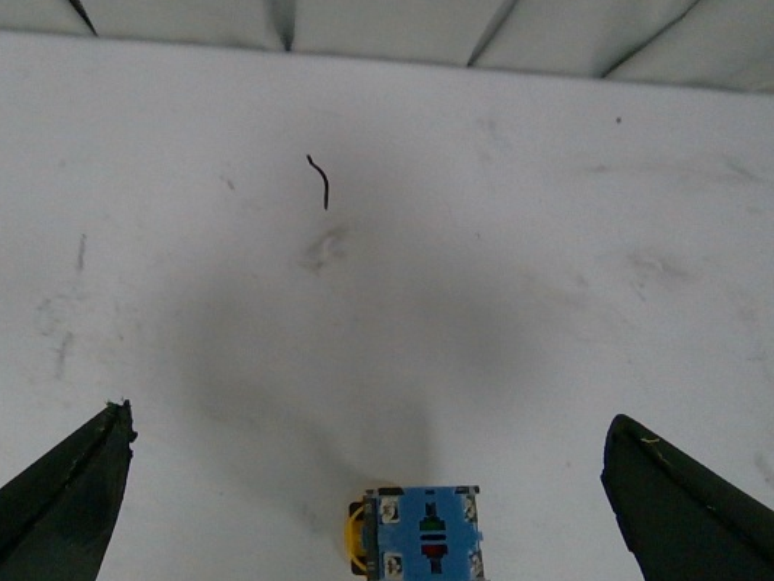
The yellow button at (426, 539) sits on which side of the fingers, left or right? right
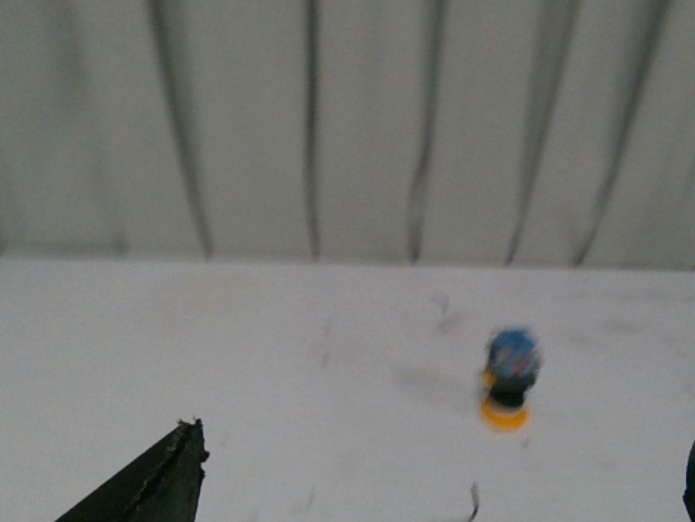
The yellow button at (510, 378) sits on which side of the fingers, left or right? right
